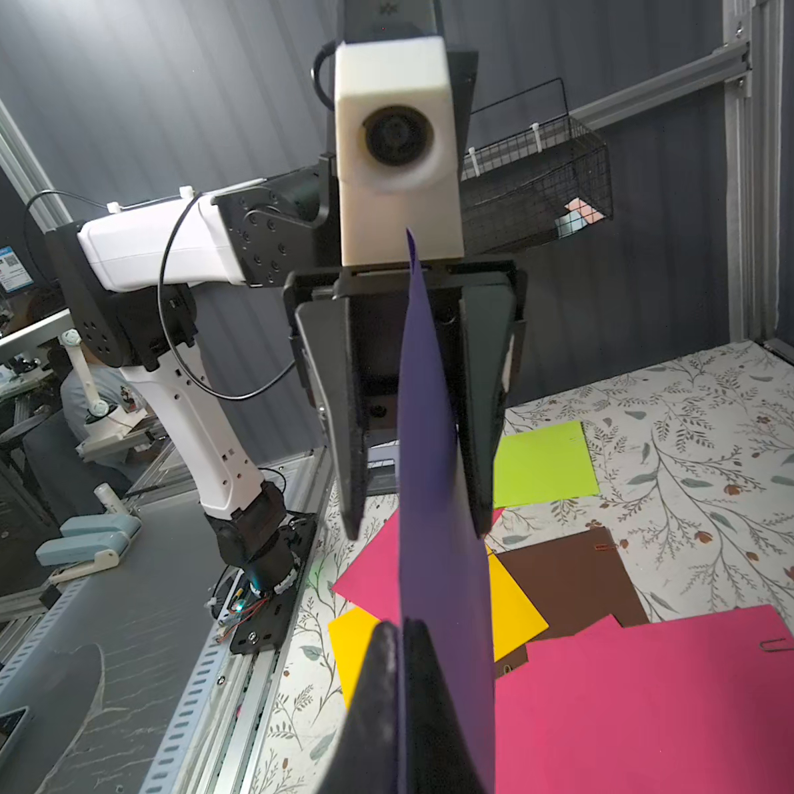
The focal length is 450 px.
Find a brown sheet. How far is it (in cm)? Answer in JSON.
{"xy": [569, 576], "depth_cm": 47.2}
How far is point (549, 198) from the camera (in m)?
0.62
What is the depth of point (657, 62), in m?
0.59
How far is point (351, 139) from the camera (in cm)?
15.4
